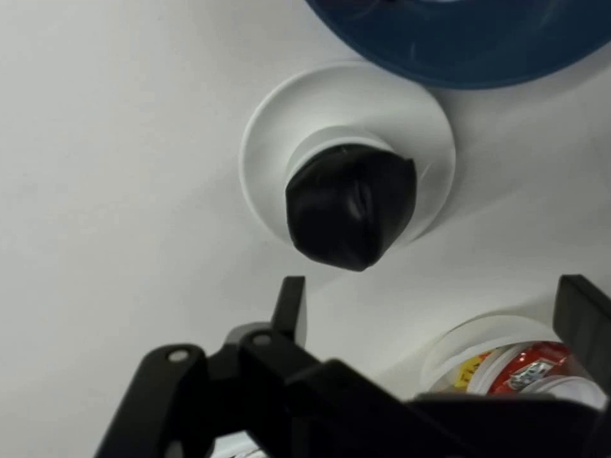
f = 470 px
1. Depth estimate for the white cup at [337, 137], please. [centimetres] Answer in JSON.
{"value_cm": 21.3}
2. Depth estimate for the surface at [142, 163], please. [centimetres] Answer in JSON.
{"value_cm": 27.5}
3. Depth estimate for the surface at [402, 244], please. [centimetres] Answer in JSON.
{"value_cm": 30.0}
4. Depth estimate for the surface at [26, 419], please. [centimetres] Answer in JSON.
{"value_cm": 38.0}
